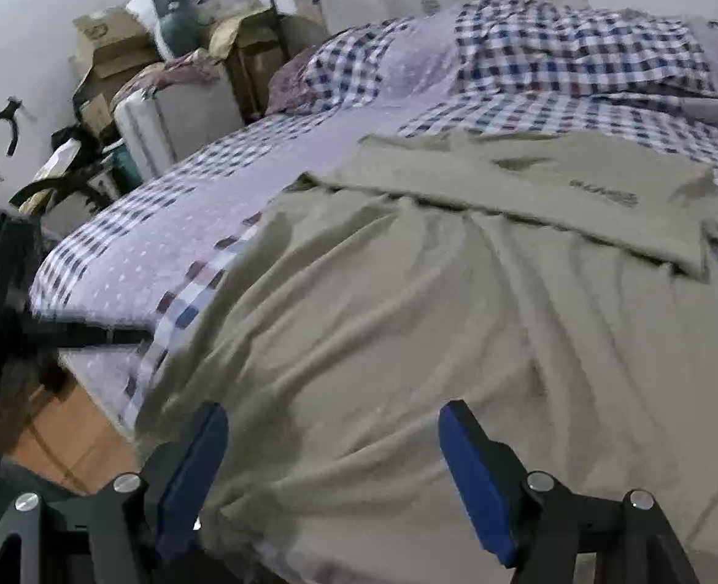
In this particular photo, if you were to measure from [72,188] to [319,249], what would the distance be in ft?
4.782

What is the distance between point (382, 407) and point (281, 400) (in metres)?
0.071

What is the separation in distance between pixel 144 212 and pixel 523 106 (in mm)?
761

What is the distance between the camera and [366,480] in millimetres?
186

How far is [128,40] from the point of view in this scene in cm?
115.4

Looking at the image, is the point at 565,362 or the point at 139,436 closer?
the point at 565,362

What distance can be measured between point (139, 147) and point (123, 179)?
0.310 meters

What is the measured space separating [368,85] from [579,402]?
97.3 cm

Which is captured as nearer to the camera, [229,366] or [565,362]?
[565,362]

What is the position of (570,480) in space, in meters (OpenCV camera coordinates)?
(0.104, 0.089, 0.145)

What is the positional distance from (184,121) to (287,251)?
3.862ft

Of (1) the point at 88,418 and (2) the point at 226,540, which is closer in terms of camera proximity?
(2) the point at 226,540

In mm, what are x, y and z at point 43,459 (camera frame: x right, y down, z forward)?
(-1102, 581, 878)

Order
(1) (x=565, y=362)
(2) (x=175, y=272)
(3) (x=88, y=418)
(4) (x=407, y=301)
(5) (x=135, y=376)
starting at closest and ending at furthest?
1. (1) (x=565, y=362)
2. (4) (x=407, y=301)
3. (5) (x=135, y=376)
4. (2) (x=175, y=272)
5. (3) (x=88, y=418)

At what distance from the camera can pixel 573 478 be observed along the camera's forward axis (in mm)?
146

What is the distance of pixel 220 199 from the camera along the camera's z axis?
521mm

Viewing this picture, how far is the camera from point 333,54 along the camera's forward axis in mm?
916

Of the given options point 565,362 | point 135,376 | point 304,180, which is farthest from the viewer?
point 304,180

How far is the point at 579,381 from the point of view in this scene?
181 millimetres

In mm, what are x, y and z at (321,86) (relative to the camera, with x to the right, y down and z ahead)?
(-97, -587, 961)

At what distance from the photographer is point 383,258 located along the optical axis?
0.978ft

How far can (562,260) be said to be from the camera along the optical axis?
252 mm

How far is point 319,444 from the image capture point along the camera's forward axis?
21.1 cm
